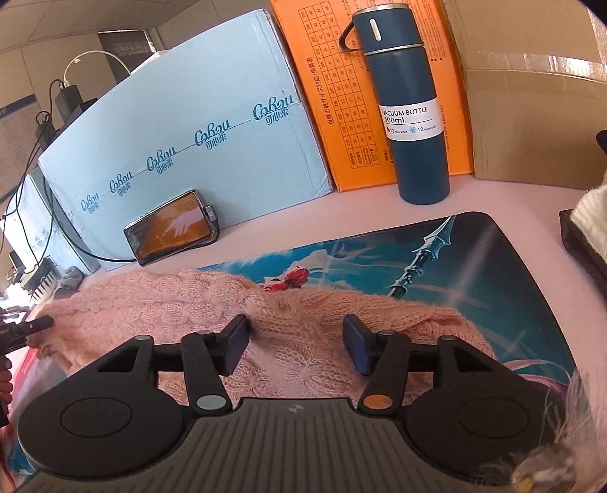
> How far from the camera would you say the phone near 172,227 is? Tell me briefly.
The depth at the phone near 172,227 is 407 mm.
> Report the depth value at the dark blue vacuum bottle near 411,113. Answer in a sentence.
The dark blue vacuum bottle near 411,113 sits 240 mm from the camera.
> From where this photo was taken, how far away is the orange box near 329,94? Answer in a sentence.
The orange box near 329,94 has a depth from the camera of 312 mm.
> Tell me the distance from the camera to pixel 387,123. Tell me briefly.
Along the camera's viewing axis, pixel 387,123 is 266 mm out.
> Which is more close to camera, pixel 76,272 or the printed desk mat near 474,266? Answer in a sentence.
Pixel 76,272 and the printed desk mat near 474,266 differ in depth, and the closer of them is the printed desk mat near 474,266.
> Is pixel 421,159 in excess of 470 mm from the lens? Answer yes or no.
no
> Can you tell how far pixel 138,69 is from the camera? Tell me briefly.
Pixel 138,69 has a depth from the camera of 286 mm.
> Under 900 mm from the camera, pixel 76,167? Answer yes or no.
yes
